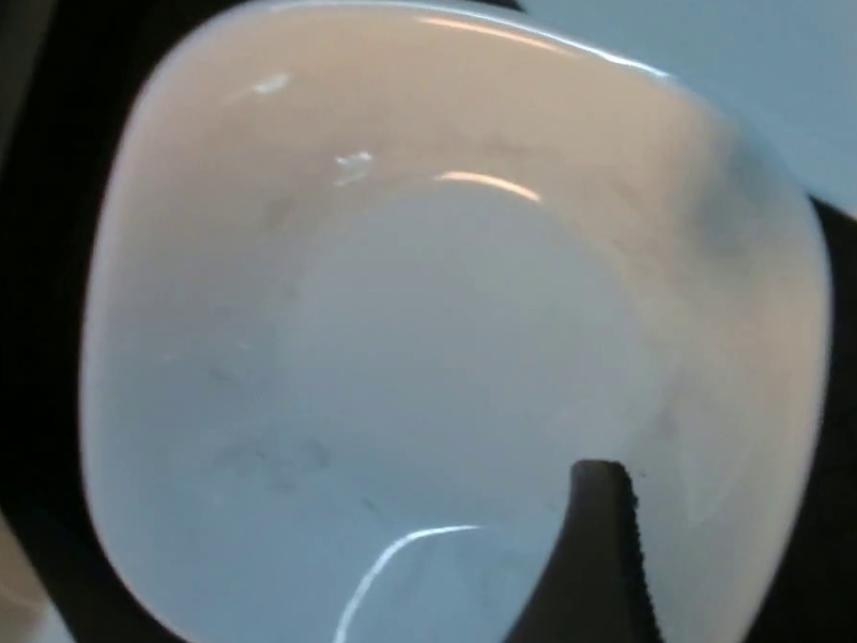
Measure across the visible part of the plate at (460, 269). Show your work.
Physical size ≈ 12.7 cm
Edges: (86, 317), (827, 317)
Size in pixels = 827 - 86 = 741 px
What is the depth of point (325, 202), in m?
0.169
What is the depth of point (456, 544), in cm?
17.4
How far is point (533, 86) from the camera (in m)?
0.151
